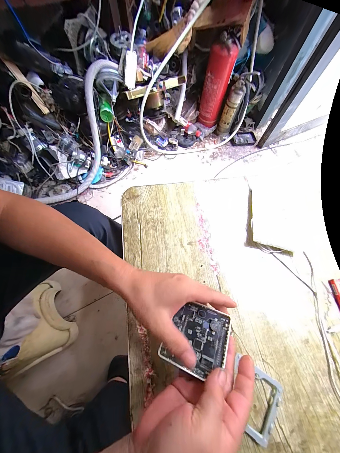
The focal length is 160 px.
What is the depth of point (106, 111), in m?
0.841
